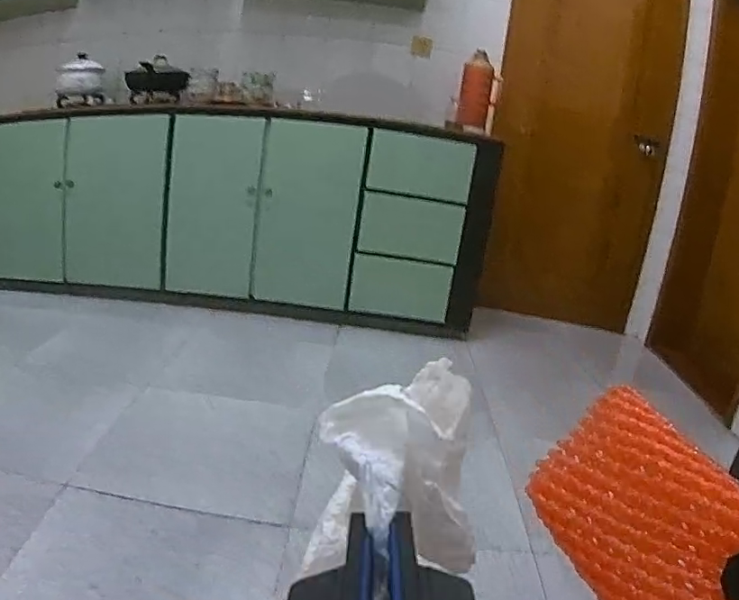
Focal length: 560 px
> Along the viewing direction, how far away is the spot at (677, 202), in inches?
The depth is 94.3 inches.
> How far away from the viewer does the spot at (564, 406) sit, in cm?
168.7 centimeters, roughly.
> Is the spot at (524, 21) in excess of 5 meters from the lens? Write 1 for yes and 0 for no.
0
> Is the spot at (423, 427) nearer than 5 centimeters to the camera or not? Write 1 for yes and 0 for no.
0
